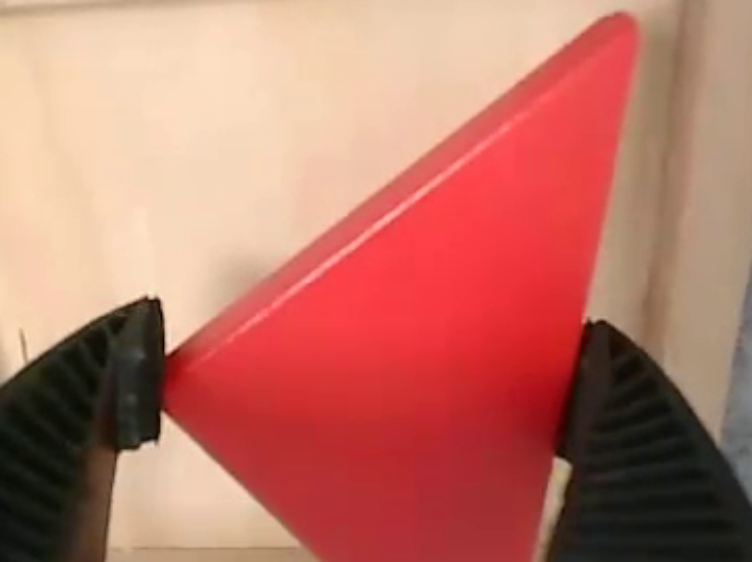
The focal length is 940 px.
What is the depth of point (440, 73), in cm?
13.1
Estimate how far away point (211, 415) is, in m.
0.117
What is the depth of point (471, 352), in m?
0.115
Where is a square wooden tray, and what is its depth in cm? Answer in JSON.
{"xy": [84, 111], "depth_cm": 13.5}
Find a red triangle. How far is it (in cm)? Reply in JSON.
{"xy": [380, 392], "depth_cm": 11.6}
